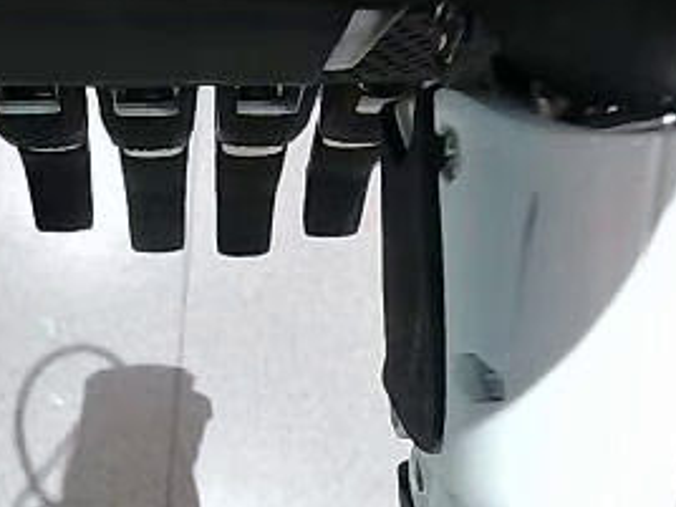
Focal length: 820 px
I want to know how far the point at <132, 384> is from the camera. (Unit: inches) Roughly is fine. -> It's 22 inches away.
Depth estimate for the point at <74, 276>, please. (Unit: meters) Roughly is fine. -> 0.59 meters, roughly.
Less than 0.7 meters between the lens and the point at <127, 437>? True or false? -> True
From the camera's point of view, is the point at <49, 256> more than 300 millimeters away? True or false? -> True
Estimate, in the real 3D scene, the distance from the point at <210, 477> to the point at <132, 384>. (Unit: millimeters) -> Roughly 87 millimeters in a straight line.
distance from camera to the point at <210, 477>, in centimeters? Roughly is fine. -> I'd estimate 55 centimeters.
